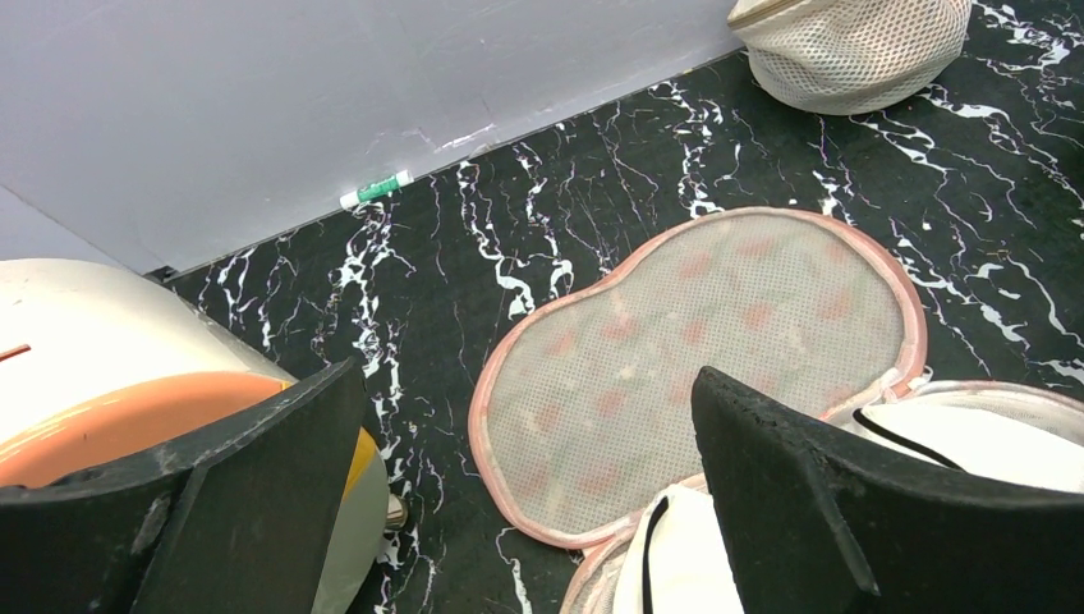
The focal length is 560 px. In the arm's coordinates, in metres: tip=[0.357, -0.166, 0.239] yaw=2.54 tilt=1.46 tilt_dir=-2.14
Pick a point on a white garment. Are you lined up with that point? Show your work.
White garment: at (694, 589)
Going straight down, the gripper lands at: (626, 538)
Offset right in the picture ≈ 0.034 m
Offset up in the picture ≈ -0.030 m
Picture right, in the arm's axes = (cos(yaw), sin(yaw)) = (cos(2.54), sin(2.54)) = (-0.824, 0.566)
Picture up, in the arm's axes = (-sin(yaw), cos(yaw)) = (-0.566, -0.824)
Move = offset right * picture right + offset up * picture up = 0.034 * (-0.824, 0.566) + (-0.030) * (-0.566, -0.824) = (-0.011, 0.044) m
Goal = tip + move = (0.357, -0.166) + (-0.011, 0.044) = (0.346, -0.122) m
Distance to move = sqrt((-0.011)^2 + 0.044^2) = 0.045 m
Lined up (within 0.02 m)? 0.045 >= 0.02, so no
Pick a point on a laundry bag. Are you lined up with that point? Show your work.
Laundry bag: at (845, 54)
Going straight down, the gripper lands at: (626, 538)
Offset right in the picture ≈ 0.199 m
Offset up in the picture ≈ 0.323 m
Picture right, in the arm's axes = (cos(yaw), sin(yaw)) = (cos(2.54), sin(2.54)) = (-0.824, 0.566)
Picture up, in the arm's axes = (-sin(yaw), cos(yaw)) = (-0.566, -0.824)
Move = offset right * picture right + offset up * picture up = 0.199 * (-0.824, 0.566) + 0.323 * (-0.566, -0.824) = (-0.347, -0.154) m
Goal = tip + move = (0.357, -0.166) + (-0.347, -0.154) = (0.010, -0.320) m
Distance to move = sqrt((-0.347)^2 + (-0.154)^2) = 0.380 m
Lined up (within 0.02 m)? 0.380 >= 0.02, so no
